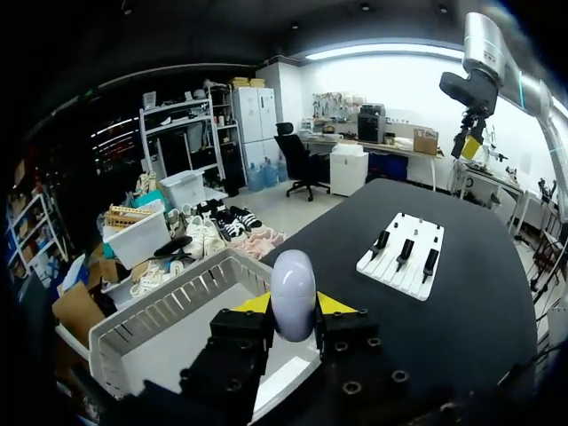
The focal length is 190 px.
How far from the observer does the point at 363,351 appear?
2.37 inches

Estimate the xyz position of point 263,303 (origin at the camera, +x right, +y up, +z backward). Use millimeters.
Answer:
(-19, -45, -98)

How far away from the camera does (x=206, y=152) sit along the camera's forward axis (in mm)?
2731

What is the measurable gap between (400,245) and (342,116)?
3449mm

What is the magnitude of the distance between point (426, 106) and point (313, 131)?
2230 mm

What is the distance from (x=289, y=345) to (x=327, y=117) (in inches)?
152.56

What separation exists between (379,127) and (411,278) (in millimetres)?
2784

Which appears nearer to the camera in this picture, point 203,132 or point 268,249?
point 268,249

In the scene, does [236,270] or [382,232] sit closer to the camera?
[236,270]

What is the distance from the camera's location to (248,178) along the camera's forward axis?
3045 millimetres

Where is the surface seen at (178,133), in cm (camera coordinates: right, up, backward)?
(-181.8, 138.6, -221.9)

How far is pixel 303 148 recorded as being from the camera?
214.5cm

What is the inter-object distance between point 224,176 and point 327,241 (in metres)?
3.005

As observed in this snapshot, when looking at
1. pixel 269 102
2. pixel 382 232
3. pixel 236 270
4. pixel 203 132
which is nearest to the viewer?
pixel 236 270

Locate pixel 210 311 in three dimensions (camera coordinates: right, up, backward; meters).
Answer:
(-0.153, -0.155, -0.281)

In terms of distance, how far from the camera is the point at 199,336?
0.233 m

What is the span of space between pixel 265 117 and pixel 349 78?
1781mm

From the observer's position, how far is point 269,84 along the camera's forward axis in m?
3.095

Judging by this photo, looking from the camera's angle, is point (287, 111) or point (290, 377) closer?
point (290, 377)

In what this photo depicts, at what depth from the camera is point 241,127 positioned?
9.372ft

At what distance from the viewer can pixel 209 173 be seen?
2867mm

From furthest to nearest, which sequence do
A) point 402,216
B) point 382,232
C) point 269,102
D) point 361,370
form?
point 269,102 → point 402,216 → point 382,232 → point 361,370

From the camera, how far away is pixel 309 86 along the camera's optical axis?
322.2 cm
